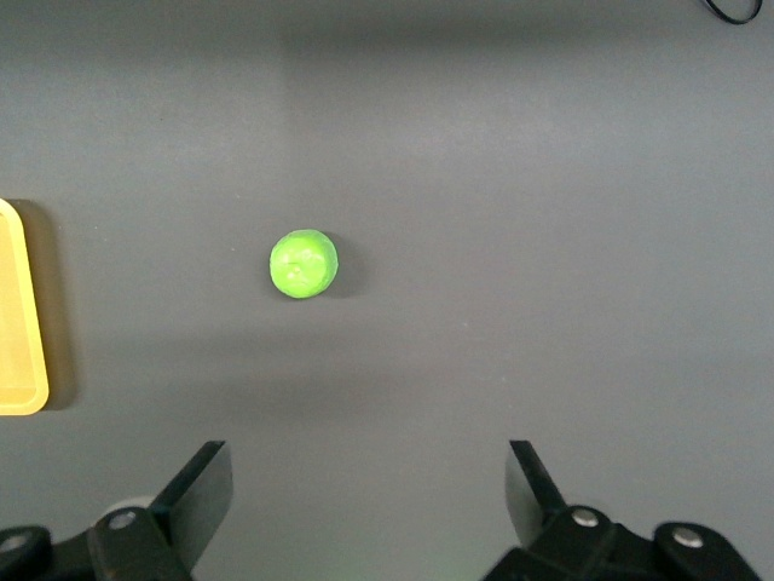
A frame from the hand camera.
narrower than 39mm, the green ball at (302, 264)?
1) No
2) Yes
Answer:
1)
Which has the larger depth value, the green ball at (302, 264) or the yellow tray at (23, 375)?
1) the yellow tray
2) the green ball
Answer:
1)
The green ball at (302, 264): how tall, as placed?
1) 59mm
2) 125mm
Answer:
1)
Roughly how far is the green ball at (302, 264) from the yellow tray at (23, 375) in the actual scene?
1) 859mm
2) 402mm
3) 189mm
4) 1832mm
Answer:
2)
